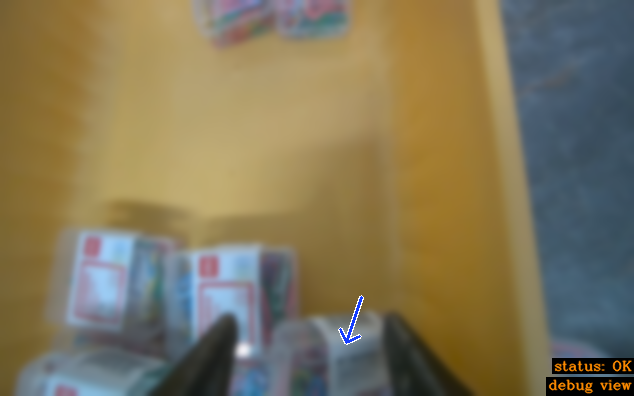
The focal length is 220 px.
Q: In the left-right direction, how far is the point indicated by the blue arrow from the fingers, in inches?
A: right by 0.6 in
